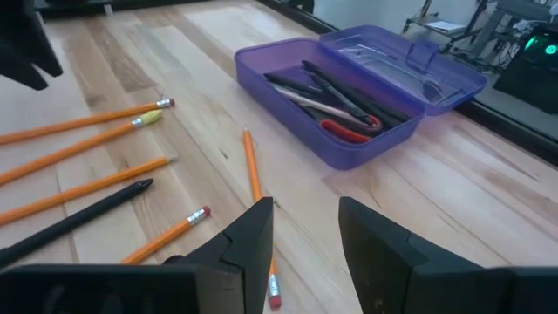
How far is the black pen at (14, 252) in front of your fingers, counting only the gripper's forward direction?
Still 0.058 m.
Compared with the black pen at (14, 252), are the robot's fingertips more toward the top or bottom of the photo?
The robot's fingertips are closer to the top edge than the black pen at (14, 252).
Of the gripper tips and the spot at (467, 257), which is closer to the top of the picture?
The gripper tips are closer to the top edge than the spot at (467, 257).
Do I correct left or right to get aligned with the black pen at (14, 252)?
Left, I think.
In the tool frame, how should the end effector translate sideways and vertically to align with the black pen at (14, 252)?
The gripper should go 0.189 m to the left and 0.069 m down.
